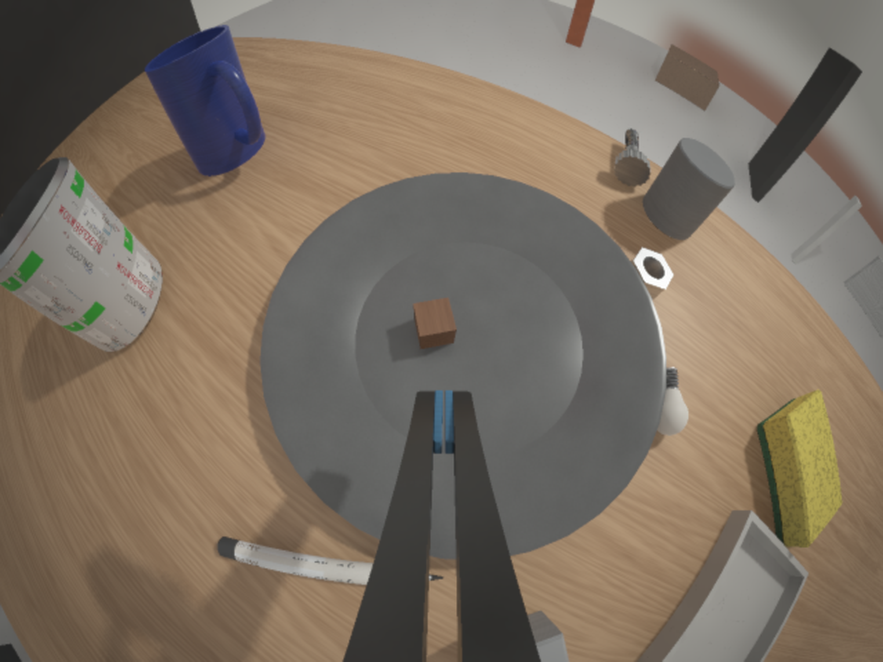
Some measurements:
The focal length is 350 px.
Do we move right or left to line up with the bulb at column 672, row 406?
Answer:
right
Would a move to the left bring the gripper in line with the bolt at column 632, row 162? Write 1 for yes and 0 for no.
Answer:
0
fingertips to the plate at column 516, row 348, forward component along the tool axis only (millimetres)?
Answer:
72 mm
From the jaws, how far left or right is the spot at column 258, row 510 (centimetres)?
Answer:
left: 8.7 cm
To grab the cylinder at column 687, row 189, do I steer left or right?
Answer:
right
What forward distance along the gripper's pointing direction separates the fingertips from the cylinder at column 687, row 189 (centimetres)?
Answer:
11.6 cm
